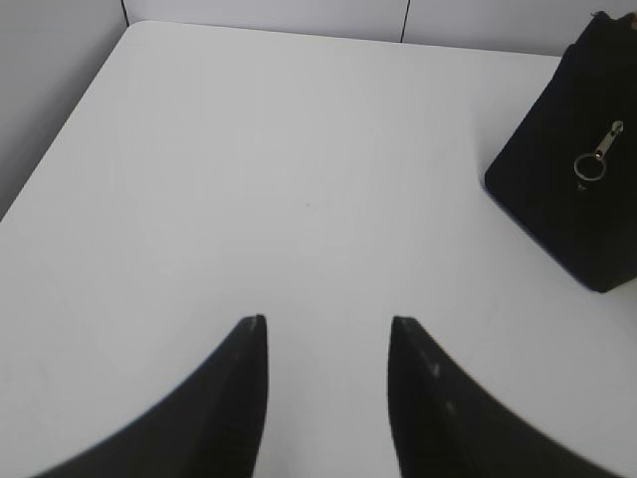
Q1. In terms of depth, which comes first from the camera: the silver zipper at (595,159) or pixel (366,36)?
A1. the silver zipper at (595,159)

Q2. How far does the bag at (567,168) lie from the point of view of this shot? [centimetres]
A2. Around 41.9 cm.

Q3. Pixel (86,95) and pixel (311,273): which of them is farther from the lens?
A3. The farther one is pixel (86,95).

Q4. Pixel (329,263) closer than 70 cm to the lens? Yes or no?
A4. yes

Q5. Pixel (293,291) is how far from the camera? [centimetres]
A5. It's roughly 39.9 cm from the lens.

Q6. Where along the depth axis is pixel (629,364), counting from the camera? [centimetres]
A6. Roughly 37.0 cm from the viewpoint.

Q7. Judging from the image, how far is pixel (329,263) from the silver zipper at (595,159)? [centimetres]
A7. I'd say 23.3 cm.

